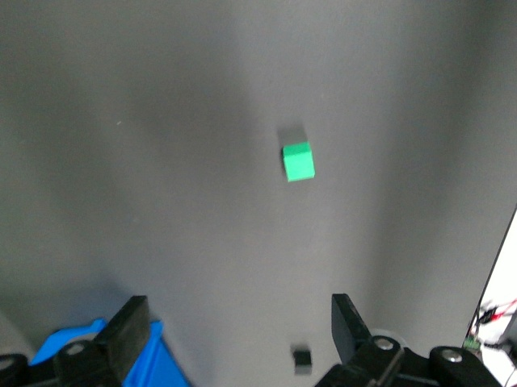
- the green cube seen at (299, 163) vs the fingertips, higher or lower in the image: higher
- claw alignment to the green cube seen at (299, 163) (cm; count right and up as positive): [+5.8, +8.4]
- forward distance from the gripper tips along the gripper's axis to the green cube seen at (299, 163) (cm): 23.8
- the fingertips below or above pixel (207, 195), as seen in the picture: below
